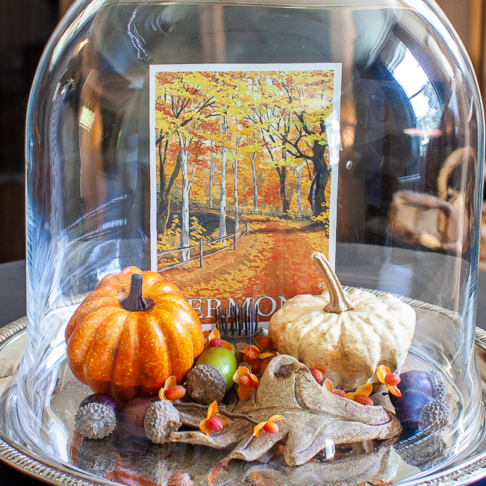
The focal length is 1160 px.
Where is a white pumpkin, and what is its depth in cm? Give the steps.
Pixel: (343, 331)
Edges: (270, 320), (410, 341)
Size in the image = sqrt((410 - 270)^2 + (341 - 320)^2) = 142 px
Physical size: about 7.4 cm
Distance from the camera = focal length * physical size / size in the image = 1160 * 7.4 / 142 = 60.5 cm
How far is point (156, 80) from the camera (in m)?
0.63
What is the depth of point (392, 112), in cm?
62.7
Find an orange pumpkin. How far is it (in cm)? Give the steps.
Pixel: (132, 335)
Edges: (69, 365), (192, 308)
Size in the image = sqrt((192 - 69)^2 + (365 - 308)^2) = 136 px
Physical size: about 6.9 cm
Distance from the camera = focal length * physical size / size in the image = 1160 * 6.9 / 136 = 58.9 cm
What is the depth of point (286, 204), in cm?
65.8
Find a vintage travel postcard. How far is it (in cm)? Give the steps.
Pixel: (243, 180)
Edges: (237, 305), (250, 66)
Size in the image = sqrt((250 - 237)^2 + (305 - 66)^2) = 239 px
Physical size: about 13.4 cm
Distance from the camera = focal length * physical size / size in the image = 1160 * 13.4 / 239 = 65.0 cm
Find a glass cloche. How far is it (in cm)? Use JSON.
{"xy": [252, 198], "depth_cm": 65.5}
